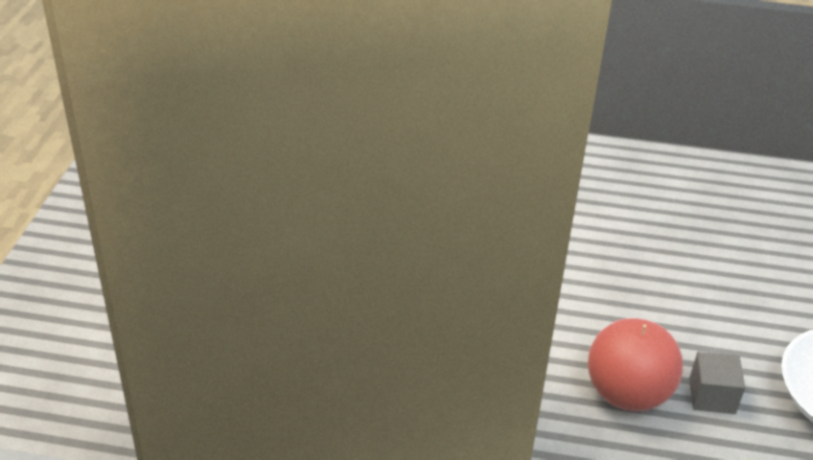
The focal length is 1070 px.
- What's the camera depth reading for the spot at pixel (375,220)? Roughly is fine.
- 54 cm
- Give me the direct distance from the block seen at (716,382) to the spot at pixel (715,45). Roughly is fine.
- 57 cm
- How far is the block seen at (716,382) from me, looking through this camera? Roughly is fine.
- 94 cm
